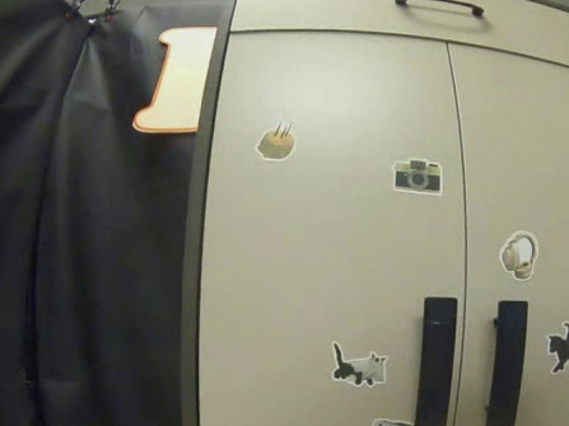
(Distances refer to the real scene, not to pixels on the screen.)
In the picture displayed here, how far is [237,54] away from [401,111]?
0.616 ft

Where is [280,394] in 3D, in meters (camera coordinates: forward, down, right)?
(0.322, 0.179, -0.005)

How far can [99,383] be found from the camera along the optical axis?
66.2cm

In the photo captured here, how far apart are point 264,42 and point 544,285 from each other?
1.335ft

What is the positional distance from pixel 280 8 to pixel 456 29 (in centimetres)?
20.8

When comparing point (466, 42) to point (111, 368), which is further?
point (111, 368)

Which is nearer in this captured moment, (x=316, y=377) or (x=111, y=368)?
(x=316, y=377)

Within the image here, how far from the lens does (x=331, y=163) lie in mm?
373

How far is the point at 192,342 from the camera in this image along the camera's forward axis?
1.112 ft

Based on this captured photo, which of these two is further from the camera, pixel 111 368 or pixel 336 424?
pixel 111 368

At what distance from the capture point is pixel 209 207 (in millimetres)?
369

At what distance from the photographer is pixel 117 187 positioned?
0.749 m

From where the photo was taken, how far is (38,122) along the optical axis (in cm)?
69.2

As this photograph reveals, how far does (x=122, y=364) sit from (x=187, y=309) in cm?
44.8

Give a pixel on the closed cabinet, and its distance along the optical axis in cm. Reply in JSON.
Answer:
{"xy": [381, 328], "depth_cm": 33.2}

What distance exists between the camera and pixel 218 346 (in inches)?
13.26

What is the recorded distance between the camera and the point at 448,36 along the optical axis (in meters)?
0.416

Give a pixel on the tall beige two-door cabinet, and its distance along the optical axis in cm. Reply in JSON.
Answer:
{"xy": [424, 303], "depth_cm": 32.0}

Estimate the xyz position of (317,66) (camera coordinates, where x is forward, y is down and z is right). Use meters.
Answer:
(0.404, -0.177, 0.032)
